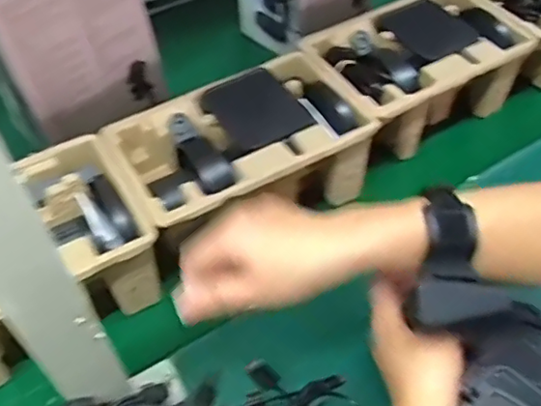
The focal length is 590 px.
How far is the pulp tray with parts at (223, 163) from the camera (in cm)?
58.6
